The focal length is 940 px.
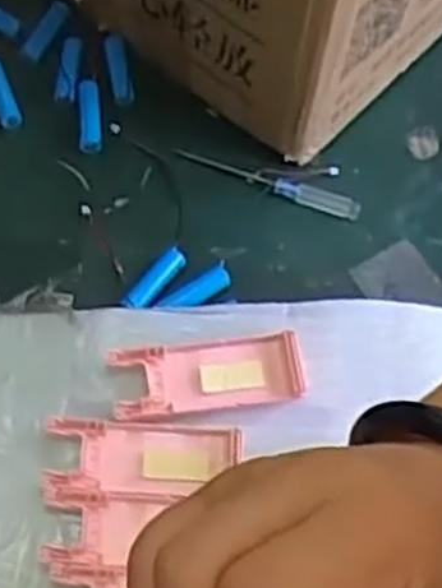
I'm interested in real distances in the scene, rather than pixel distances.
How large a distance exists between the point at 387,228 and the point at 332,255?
1.62 inches

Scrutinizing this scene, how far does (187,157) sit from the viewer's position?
0.599m

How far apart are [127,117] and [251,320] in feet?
0.554

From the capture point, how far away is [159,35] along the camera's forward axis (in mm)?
591

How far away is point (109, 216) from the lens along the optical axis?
1.884ft

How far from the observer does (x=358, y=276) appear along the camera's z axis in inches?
22.44

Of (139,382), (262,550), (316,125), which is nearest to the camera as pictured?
(262,550)

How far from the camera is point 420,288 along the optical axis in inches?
22.30

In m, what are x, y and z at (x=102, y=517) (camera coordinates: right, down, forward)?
(-0.060, 0.114, 0.470)

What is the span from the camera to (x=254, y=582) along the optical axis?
21.3 cm

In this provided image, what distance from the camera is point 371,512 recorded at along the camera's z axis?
223 millimetres

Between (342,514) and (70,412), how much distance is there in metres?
0.290

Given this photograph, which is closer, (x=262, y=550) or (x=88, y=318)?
(x=262, y=550)

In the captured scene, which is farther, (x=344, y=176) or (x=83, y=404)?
(x=344, y=176)

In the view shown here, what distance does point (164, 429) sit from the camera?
49.5 cm

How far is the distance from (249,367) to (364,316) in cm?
7.6

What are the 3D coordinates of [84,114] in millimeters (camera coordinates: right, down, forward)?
(-87, -115, 601)

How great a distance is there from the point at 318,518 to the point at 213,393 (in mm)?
287

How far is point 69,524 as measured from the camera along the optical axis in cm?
46.6

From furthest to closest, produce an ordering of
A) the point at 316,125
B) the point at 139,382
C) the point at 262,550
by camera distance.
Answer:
the point at 316,125 → the point at 139,382 → the point at 262,550

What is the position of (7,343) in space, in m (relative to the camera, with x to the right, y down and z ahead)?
(-0.117, 0.027, 0.505)

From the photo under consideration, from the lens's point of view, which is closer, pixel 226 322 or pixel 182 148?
pixel 226 322
